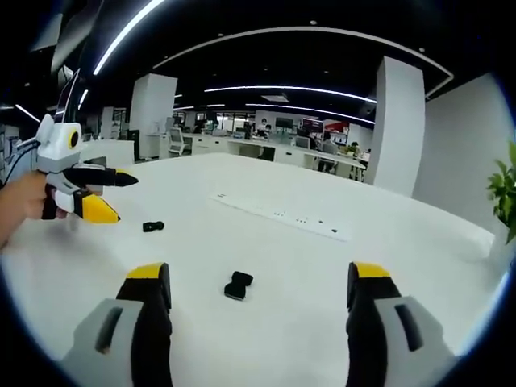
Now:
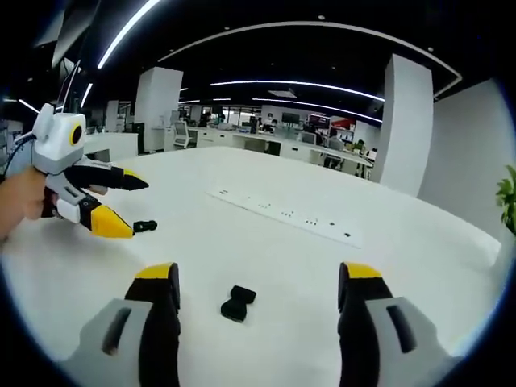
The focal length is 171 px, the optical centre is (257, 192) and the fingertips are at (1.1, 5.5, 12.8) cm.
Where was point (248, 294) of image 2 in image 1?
[246, 278]
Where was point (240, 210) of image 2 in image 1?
[238, 211]
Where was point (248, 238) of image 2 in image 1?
[245, 234]
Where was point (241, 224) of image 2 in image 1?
[238, 223]
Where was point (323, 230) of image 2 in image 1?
[312, 227]
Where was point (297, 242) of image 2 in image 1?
[289, 237]
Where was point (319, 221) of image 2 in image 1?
[309, 219]
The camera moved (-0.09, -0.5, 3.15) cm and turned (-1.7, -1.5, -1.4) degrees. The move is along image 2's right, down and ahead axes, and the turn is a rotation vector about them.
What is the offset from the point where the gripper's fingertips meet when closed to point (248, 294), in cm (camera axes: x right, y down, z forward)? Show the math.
In image 1: (246, 278)
Lens distortion: too large to triangulate
Estimated depth ≈ 12.2 cm
Right of the camera ≈ -0.7 cm
Down from the camera ≈ 8.4 cm
Offset = (right, down, depth) - fingertips = (-0.7, 8.4, 12.2) - (1.1, 5.5, 12.8) = (-1.8, 2.9, -0.6) cm
Between the fingers? no
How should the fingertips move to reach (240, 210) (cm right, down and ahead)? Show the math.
In image 1: (238, 211)
Lens distortion: small
Corrected for the turn = (238, 211) rotated by (1.7, 1.5, 1.4) degrees = (242, 205)
Disparity in y = 205 - 210 = -5 px, too small to triangulate
Estimated depth ≈ 28.2 cm
Right of the camera = (x - centre x) * depth / focal length = (240 - 257) * 28.2 / 171 = -2.8 cm
Down from the camera = (y - centre y) * depth / focal length = (210 - 192) * 28.2 / 171 = 3.0 cm
Offset = (right, down, depth) - fingertips = (-2.8, 3.0, 28.2) - (1.1, 5.5, 12.8) = (-3.9, -2.5, 15.4) cm
Between the fingers? no
